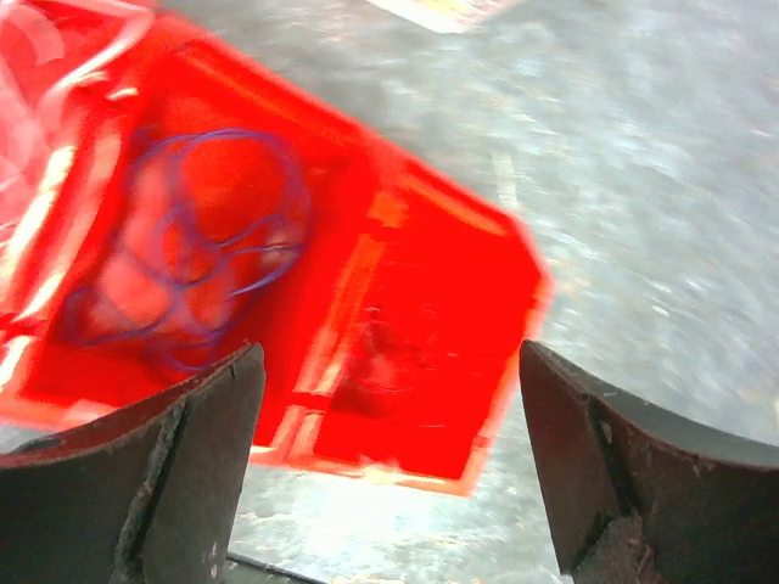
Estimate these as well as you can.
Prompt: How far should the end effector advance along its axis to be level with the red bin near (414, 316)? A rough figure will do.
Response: 12 centimetres

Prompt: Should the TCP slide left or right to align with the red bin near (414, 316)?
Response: right

